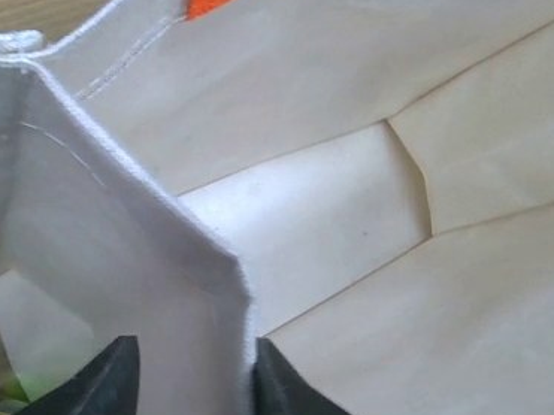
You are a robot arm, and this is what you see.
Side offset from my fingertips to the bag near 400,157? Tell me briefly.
Probably 6.1in right.
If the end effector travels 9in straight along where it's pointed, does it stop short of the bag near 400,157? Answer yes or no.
yes
